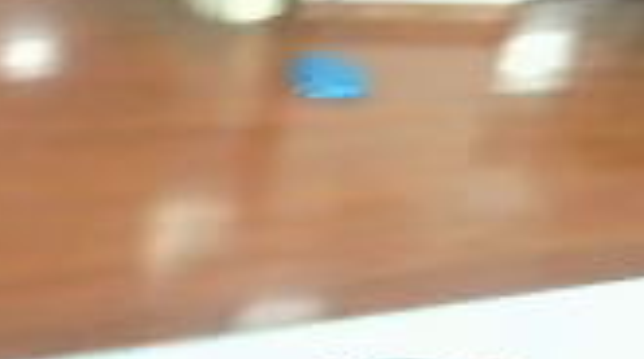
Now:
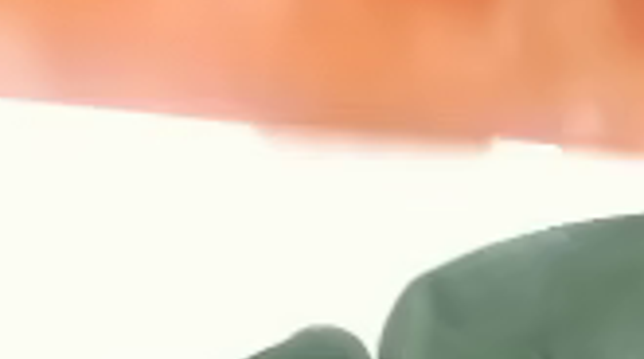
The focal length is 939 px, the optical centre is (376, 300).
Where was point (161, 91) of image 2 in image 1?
[296, 248]
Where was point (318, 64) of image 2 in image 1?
[437, 200]
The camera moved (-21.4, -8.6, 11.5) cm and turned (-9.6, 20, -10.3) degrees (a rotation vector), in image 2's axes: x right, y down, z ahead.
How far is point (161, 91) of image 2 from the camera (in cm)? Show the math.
Same point in image 1: (296, 248)
Lens distortion: small
Corrected for the turn = (296, 248) rotated by (9.6, -20, 10.3) degrees = (-37, 26)
Shift in x = -37 - 161 = -198 px
Pixels from centre = -37 - 376 = -413 px
Depth = (focal length * move right - pixels from centre * move ahead) / shift = (939 * (-21.4) - (-413) * 11.5) / (-198) = (-20094.6 - (-4749.5)) / (-198) = -15345.1 / (-198) = 77.5 cm
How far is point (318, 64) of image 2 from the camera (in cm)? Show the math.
Same point in image 1: (437, 200)
Lens distortion: small
Corrected for the turn = (437, 200) rotated by (9.6, -20, 10.3) degrees = (133, 12)
Shift in x = 133 - 318 = -185 px
Pixels from centre = 133 - 376 = -243 px
Depth = (focal length * move right - pixels from centre * move ahead) / shift = (939 * (-21.4) - (-243) * 11.5) / (-185) = (-20094.6 - (-2794.5)) / (-185) = -17300.1 / (-185) = 93.5 cm
